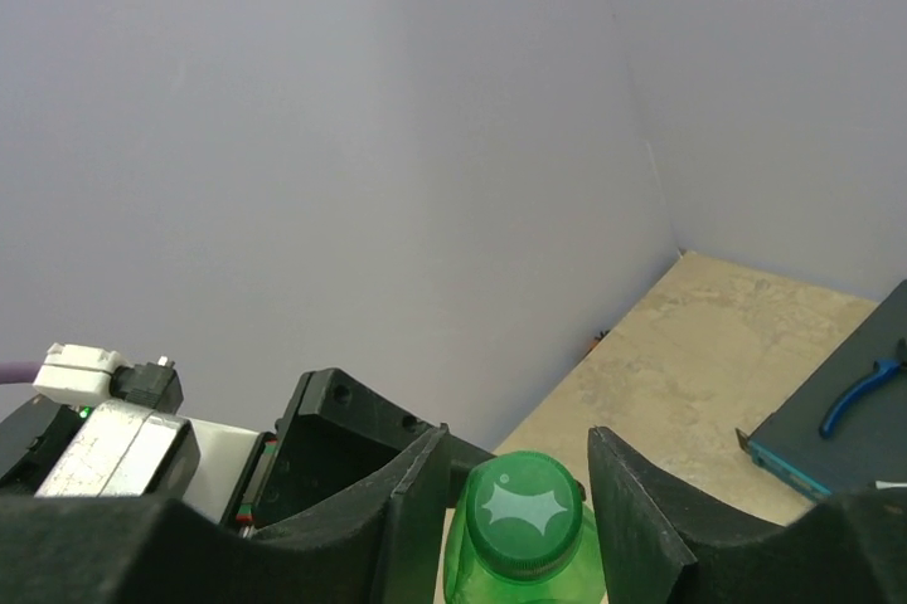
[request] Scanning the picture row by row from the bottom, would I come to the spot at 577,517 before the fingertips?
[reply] yes
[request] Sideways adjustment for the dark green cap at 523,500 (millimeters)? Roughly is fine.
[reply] right: 1
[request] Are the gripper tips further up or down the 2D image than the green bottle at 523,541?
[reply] up
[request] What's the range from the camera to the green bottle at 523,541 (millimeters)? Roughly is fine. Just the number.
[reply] 128
